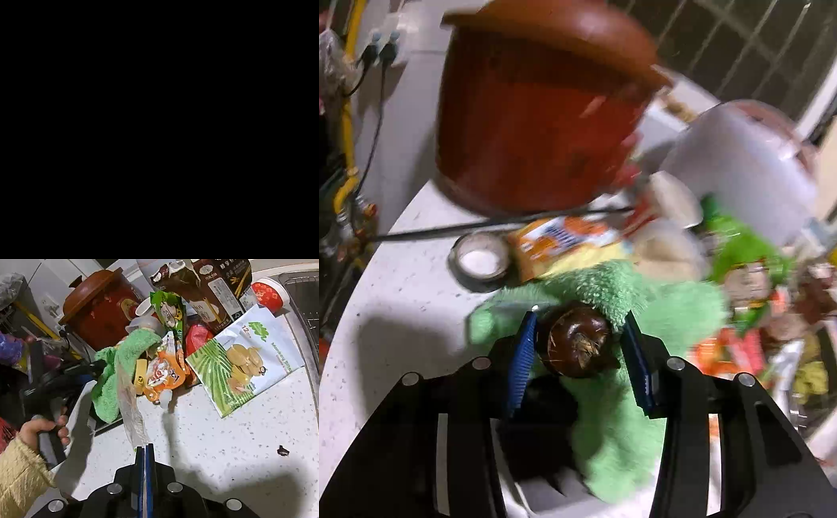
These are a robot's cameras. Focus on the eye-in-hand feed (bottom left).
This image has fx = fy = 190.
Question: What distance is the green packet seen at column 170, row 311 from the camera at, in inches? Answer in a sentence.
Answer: Looking through the camera, the green packet seen at column 170, row 311 is about 11.3 in away.

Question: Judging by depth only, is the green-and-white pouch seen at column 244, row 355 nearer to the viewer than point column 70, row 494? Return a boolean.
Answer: true

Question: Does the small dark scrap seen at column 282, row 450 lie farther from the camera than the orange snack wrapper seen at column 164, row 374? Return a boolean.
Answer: false

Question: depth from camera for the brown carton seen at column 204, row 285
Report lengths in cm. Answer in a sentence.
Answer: From the viewpoint of this photo, the brown carton seen at column 204, row 285 is 19.4 cm away.

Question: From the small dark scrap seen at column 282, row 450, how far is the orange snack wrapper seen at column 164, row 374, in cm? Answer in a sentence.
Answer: The distance from the small dark scrap seen at column 282, row 450 to the orange snack wrapper seen at column 164, row 374 is 19.3 cm.

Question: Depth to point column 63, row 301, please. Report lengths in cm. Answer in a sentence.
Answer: In camera coordinates, point column 63, row 301 has a depth of 63.0 cm.

